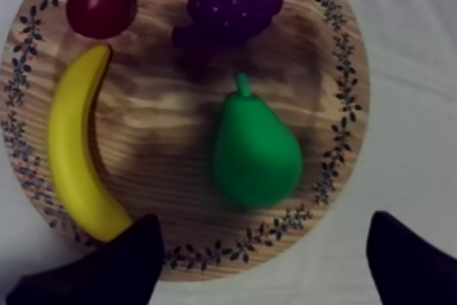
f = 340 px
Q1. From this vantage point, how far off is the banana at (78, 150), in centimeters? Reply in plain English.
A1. The z-distance from the camera to the banana at (78, 150) is 18.8 centimeters.

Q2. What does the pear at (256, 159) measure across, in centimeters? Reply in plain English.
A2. To grasp the pear at (256, 159), the gripper must open about 5.9 centimeters.

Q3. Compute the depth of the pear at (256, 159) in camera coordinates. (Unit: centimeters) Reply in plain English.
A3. The range from the camera to the pear at (256, 159) is 21.0 centimeters.

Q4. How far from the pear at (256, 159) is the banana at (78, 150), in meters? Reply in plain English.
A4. In the real scene, the banana at (78, 150) and the pear at (256, 159) are separated by 0.116 meters, point to point.

